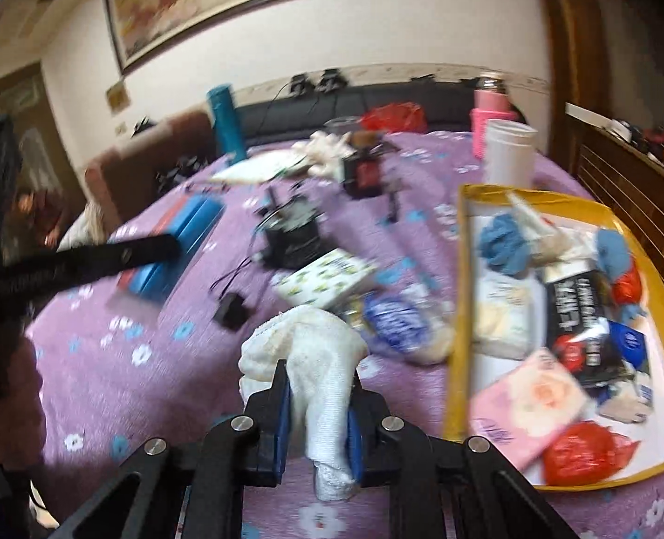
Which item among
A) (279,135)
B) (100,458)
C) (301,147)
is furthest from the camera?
(279,135)

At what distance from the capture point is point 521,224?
24.1cm

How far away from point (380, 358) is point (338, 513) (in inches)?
4.41

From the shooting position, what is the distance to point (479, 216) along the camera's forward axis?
324 millimetres

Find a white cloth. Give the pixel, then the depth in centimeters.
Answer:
[316,359], 10.2 centimeters

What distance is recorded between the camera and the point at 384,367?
0.19 meters

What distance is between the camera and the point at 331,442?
8.4cm

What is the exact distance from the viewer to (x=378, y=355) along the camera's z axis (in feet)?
0.66

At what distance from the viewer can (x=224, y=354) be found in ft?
0.71

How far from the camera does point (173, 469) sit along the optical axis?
55 mm

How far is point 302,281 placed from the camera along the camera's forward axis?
0.24m

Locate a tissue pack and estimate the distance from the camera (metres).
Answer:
(325, 279), 0.237 metres

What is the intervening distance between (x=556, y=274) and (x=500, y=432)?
0.15 meters

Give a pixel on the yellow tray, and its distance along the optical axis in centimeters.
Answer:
[460, 346], 15.3 centimeters

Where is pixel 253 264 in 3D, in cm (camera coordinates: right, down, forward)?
(-8.8, -0.7, 31.4)

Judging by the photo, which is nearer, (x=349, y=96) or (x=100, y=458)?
(x=100, y=458)

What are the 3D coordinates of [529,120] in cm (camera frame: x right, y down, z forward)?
(122.6, -94.5, 127.9)

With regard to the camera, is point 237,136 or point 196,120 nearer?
point 237,136

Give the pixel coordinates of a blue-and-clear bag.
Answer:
(400, 326)

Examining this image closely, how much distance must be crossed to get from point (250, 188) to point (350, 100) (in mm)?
1182

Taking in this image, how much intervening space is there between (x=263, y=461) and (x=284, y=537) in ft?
0.35
